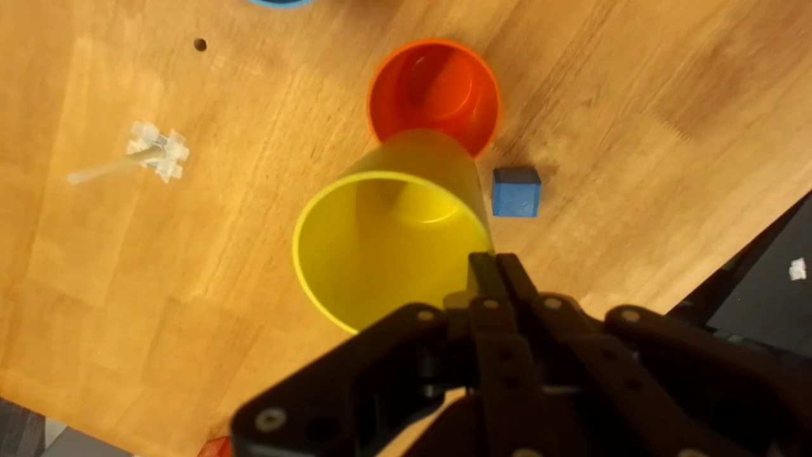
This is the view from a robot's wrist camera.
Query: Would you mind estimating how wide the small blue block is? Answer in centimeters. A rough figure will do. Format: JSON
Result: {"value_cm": 3}
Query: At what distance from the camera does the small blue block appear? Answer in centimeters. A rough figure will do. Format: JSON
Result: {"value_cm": 34}
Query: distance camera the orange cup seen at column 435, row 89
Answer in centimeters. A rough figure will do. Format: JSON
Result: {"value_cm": 34}
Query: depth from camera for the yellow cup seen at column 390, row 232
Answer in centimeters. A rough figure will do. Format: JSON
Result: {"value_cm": 24}
